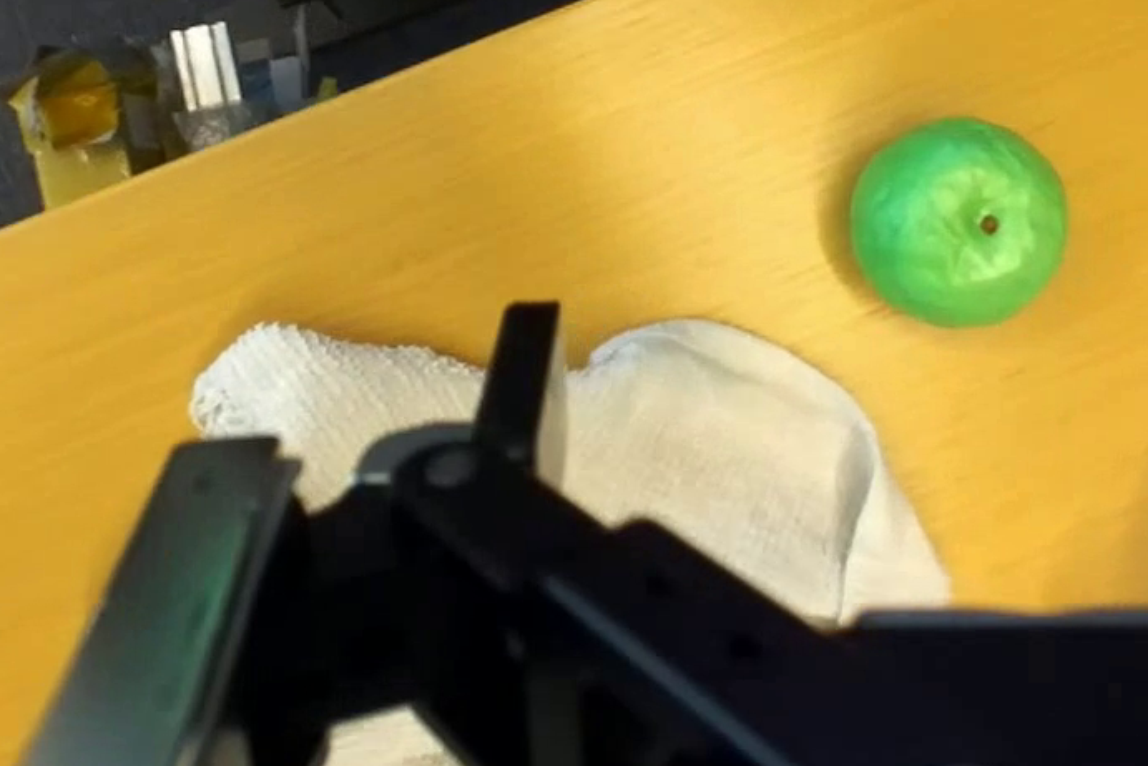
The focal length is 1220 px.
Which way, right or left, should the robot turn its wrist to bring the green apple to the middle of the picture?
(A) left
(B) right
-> (B) right
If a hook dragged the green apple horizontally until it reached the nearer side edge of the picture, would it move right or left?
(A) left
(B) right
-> (B) right
